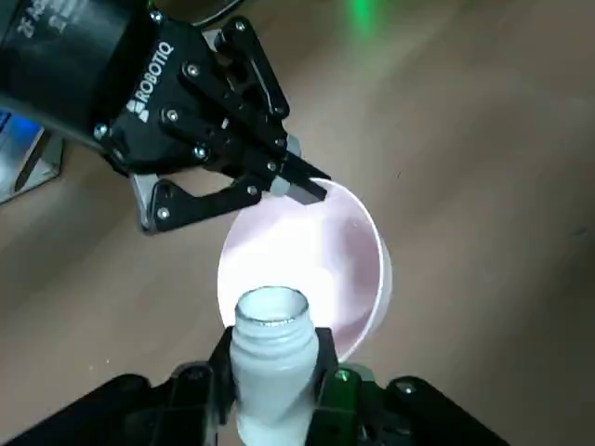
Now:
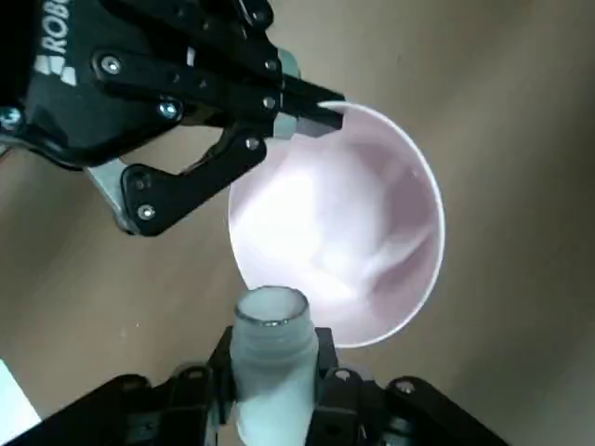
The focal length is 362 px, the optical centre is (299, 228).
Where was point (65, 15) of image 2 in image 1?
[154, 82]
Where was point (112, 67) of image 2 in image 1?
[173, 116]
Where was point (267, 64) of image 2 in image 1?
[276, 141]
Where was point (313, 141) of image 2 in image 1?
[302, 208]
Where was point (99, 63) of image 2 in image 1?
[166, 112]
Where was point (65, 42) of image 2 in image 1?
[149, 96]
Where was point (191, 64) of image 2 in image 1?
[224, 128]
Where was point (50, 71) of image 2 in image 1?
[134, 110]
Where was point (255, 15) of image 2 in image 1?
[276, 109]
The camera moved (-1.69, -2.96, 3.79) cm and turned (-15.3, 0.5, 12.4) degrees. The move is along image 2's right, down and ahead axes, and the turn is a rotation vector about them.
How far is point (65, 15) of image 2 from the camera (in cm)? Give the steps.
Match in image 1: (154, 82)
Lens distortion: small
With the camera's turn undone = (154, 82) rotated by (15.3, -0.5, -12.4) degrees = (85, -4)
Disparity in x = 85 - 65 = 20 px
Pixels from centre = 85 - 299 = -214 px
Depth = (focal length * move right - pixels from centre * move ahead) / disparity = (362 * (-1.69) - (-214) * 3.79) / 20 = (-611.78 - (-811.06)) / 20 = 199.28 / 20 = 10.0 cm
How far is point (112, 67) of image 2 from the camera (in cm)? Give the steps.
Match in image 1: (173, 116)
Lens distortion: small
With the camera's turn undone = (173, 116) rotated by (15.3, -0.5, -12.4) degrees = (119, 34)
Disparity in y = 34 - 67 = -33 px
Pixels from centre = 34 - 228 = -194 px
Depth = (focal length * move down - pixels from centre * move ahead) / disparity = (362 * (-2.96) - (-194) * 3.79) / (-33) = (-1071.52 - (-735.26)) / (-33) = -336.26 / (-33) = 10.2 cm
